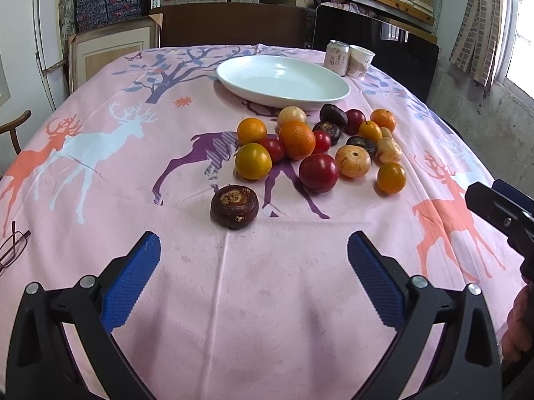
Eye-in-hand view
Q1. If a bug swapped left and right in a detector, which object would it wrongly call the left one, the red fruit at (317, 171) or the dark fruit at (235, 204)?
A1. the red fruit

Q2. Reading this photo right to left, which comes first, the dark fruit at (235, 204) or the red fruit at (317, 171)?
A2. the red fruit

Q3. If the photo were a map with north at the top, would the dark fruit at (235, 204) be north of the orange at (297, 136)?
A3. no

